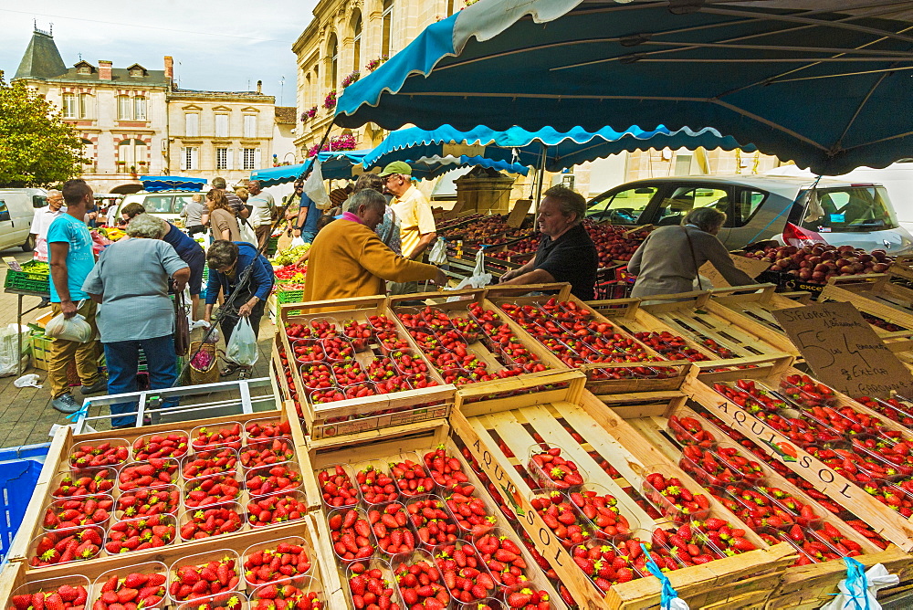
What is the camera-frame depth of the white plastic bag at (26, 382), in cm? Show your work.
Opposite edges: (13, 383), (41, 384)
Actual span across the view ~ 29.1 cm
Span in the image = sqrt((41 - 13)**2 + (384 - 383)**2) = 28 px
Focal length ~ 530 px
Distance from the camera = focal length * actual span / span in the image = 530 * 29.1 / 28 = 550.8 cm
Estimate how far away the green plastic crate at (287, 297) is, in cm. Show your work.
Opposite edges: (276, 298), (303, 295)
Actual span across the view ~ 35.3 cm
Span in the image = sqrt((303 - 276)**2 + (298 - 295)**2) = 27 px
Distance from the camera = focal length * actual span / span in the image = 530 * 35.3 / 27 = 692.9 cm
